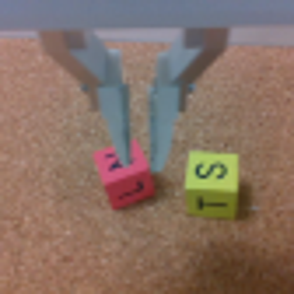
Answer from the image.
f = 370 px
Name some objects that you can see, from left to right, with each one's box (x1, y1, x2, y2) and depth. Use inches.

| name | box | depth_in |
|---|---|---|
| red letter cube | [94, 140, 154, 210] | 10.5 |
| yellow letter cube | [186, 150, 238, 217] | 9.9 |

